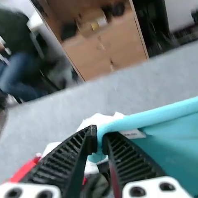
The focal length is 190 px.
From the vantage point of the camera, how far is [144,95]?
47.7 cm

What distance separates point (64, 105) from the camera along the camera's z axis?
24.64 inches

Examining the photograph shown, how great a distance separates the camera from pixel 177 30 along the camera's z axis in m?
1.648

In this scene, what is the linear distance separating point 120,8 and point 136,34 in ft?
0.633

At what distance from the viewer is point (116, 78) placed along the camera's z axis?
1.881 ft

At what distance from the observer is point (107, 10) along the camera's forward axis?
130.2cm

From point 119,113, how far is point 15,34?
53.89 inches

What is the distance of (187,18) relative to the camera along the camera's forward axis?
1.645m

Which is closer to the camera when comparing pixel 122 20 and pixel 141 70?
pixel 141 70

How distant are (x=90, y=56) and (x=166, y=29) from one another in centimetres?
82.5

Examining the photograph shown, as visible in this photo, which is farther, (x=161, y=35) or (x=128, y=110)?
(x=161, y=35)

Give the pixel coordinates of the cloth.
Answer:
(184, 132)

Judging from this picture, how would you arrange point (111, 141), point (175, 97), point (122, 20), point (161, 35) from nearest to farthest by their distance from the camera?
point (111, 141) < point (175, 97) < point (122, 20) < point (161, 35)

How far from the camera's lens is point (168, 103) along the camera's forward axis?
1.403 feet

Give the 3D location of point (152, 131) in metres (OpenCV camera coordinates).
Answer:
(0.037, 0.022, 0.128)

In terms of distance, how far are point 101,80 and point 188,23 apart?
1.448 metres

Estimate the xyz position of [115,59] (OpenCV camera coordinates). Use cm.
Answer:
(12.0, -29.4, 137.6)

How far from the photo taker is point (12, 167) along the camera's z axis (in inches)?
23.00
